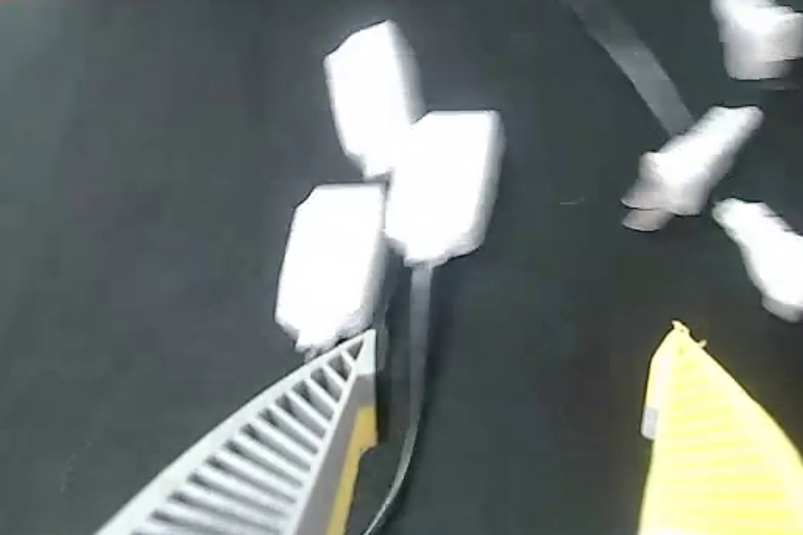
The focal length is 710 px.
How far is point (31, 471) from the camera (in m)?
0.252
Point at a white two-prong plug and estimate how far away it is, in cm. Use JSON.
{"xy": [679, 173], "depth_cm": 23.1}
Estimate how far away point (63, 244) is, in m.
0.291
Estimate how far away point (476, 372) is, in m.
0.223
